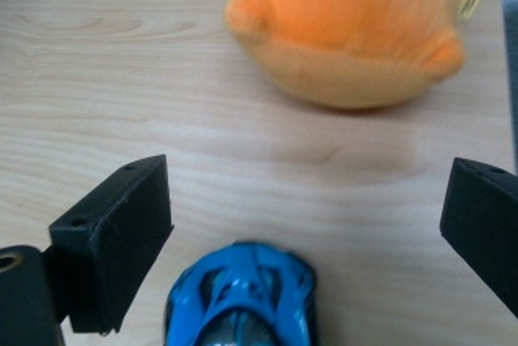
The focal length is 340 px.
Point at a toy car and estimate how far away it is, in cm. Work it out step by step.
Location: (243, 300)
Endpoints: (170, 293), (313, 293)
Apparent size = 313 - 170 = 143 px
Physical size ≈ 6.5 cm
Distance = focal length × physical size / apparent size = 340 × 6.5 / 143 = 15.5 cm
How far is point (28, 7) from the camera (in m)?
0.326
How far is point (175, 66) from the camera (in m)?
0.254
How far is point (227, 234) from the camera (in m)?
0.186
